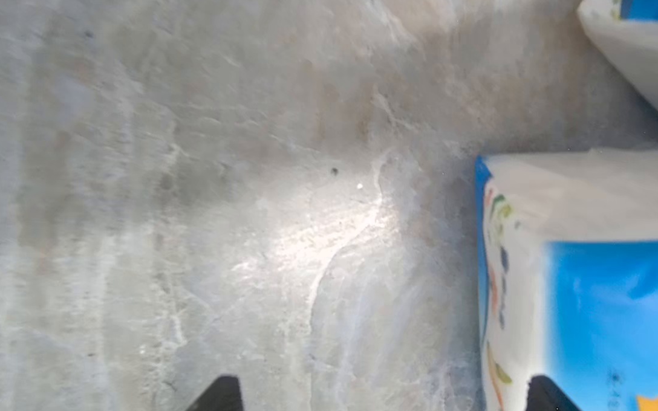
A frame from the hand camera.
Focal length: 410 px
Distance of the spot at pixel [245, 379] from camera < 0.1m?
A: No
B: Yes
A

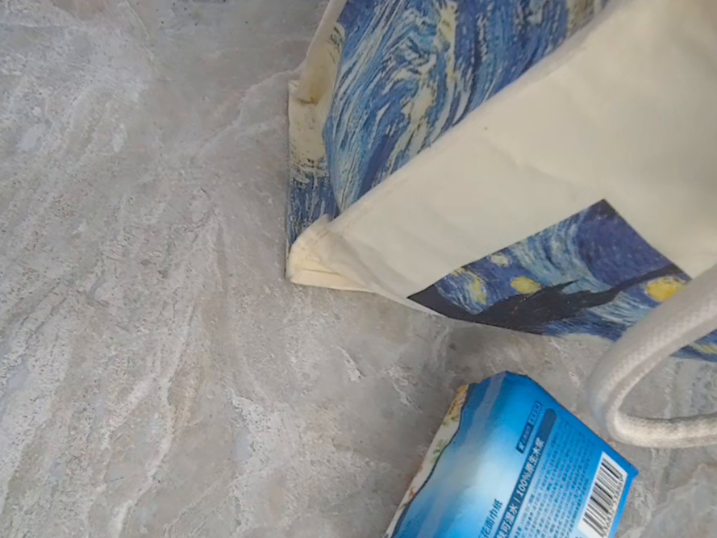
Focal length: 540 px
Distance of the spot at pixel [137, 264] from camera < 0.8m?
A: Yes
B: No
A

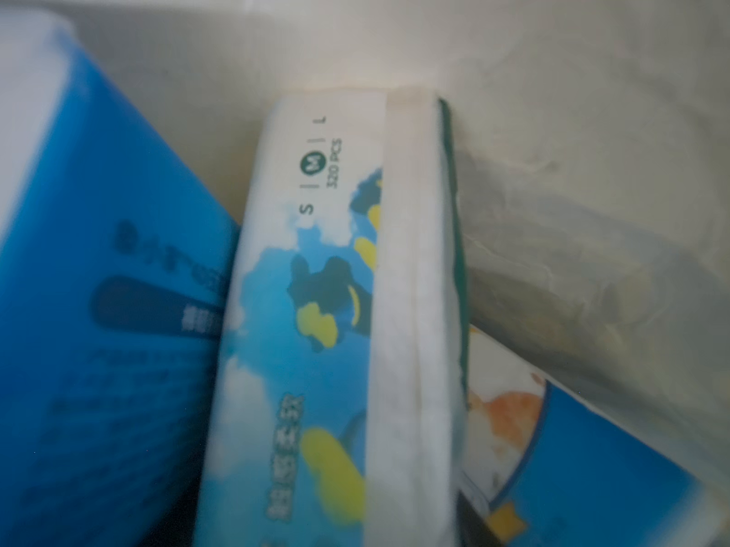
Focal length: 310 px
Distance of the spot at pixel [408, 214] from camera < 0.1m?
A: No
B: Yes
B

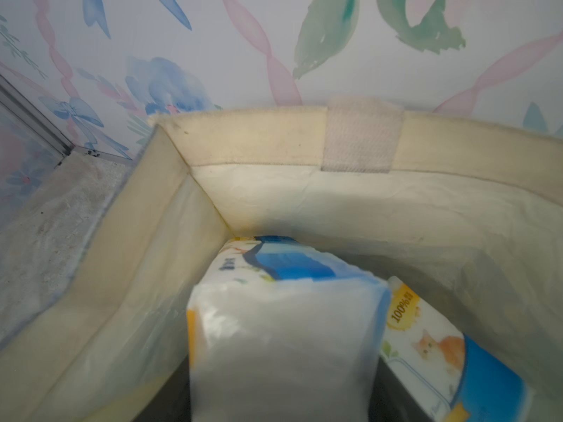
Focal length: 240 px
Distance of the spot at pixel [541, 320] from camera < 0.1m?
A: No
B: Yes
A

